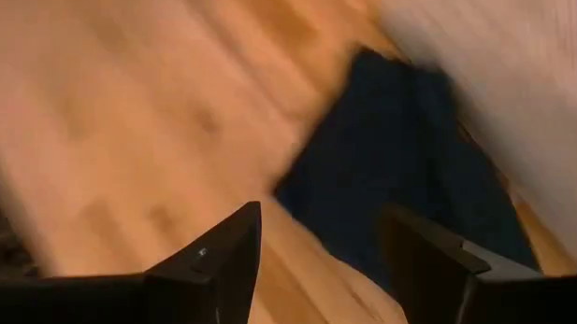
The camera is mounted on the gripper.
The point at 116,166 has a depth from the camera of 36.6 cm.
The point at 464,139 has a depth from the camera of 26.1 cm.
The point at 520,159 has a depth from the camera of 25.4 cm.
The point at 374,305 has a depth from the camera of 28.8 cm.
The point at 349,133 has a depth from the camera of 30.2 cm.
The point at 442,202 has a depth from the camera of 26.5 cm.
